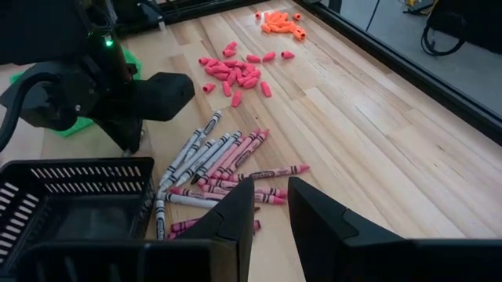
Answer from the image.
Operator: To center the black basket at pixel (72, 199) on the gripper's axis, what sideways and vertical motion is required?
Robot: The sideways and vertical offset from the gripper's axis to the black basket at pixel (72, 199) is 21.1cm left and 10.3cm down.
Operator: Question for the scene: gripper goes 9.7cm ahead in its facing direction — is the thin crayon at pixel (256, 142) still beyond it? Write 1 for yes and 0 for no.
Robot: 1
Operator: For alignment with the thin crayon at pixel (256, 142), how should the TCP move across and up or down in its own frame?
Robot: The in-plane displacement from the gripper axis to the thin crayon at pixel (256, 142) amounts to 0.3cm left and 5.6cm down.
